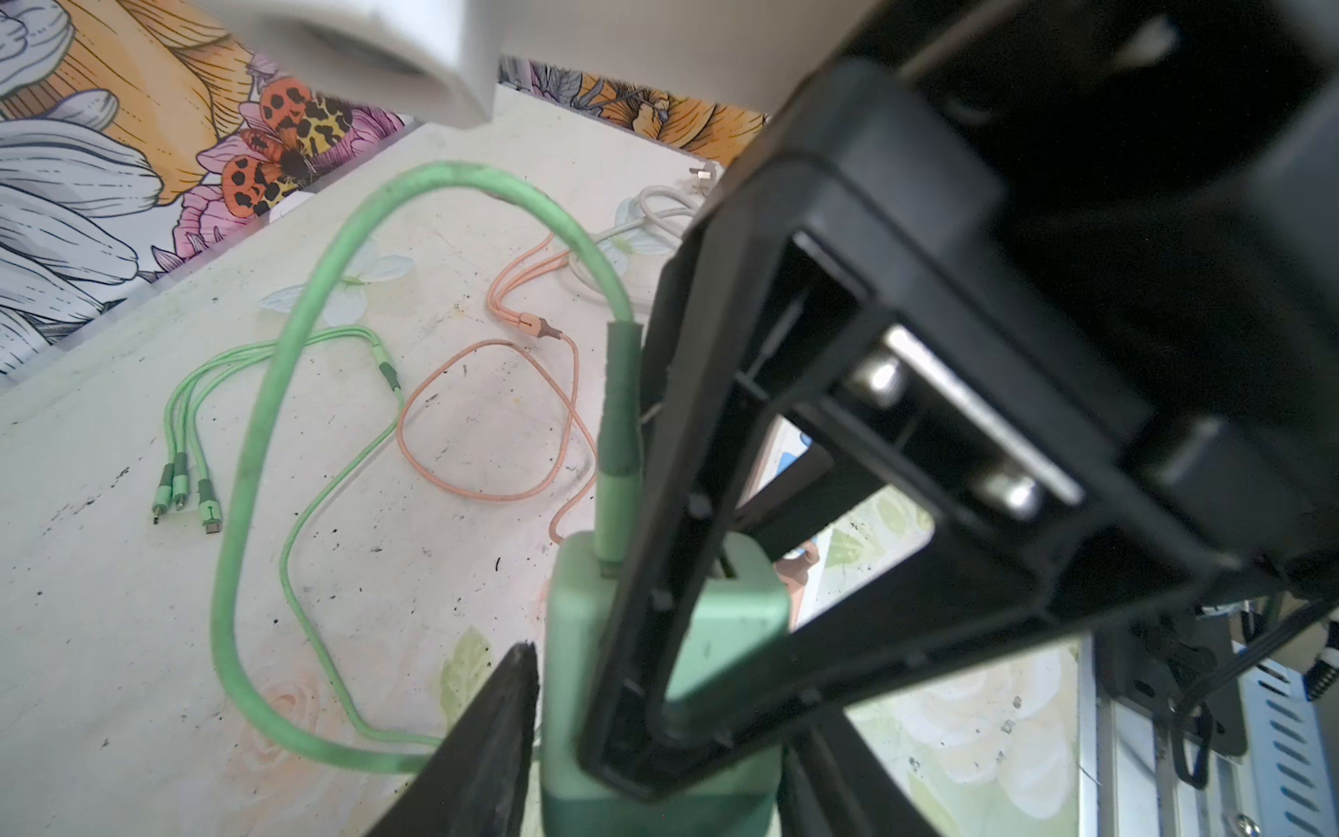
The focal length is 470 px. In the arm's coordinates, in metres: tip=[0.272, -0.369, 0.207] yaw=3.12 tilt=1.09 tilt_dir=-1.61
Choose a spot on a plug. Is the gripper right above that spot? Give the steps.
Plug: at (572, 637)
Where the gripper would land: (649, 674)
Offset right in the picture: about -0.013 m
Offset up in the picture: about 0.001 m
Picture right, in the arm's axes = (cos(yaw), sin(yaw)) = (cos(3.12), sin(3.12)) = (-1.000, 0.022)
Picture up, in the arm's axes = (-sin(yaw), cos(yaw)) = (-0.022, -1.000)
Move = offset right * picture right + offset up * picture up = -0.013 * (-1.000, 0.022) + 0.001 * (-0.022, -1.000) = (0.013, -0.001) m
New position = tip + move = (0.272, -0.369) + (0.013, -0.001) = (0.285, -0.370) m
Length of the move = sqrt(0.013^2 + (-0.001)^2) = 0.013 m
Lined up (within 0.02 m)? 0.013 < 0.02, so yes
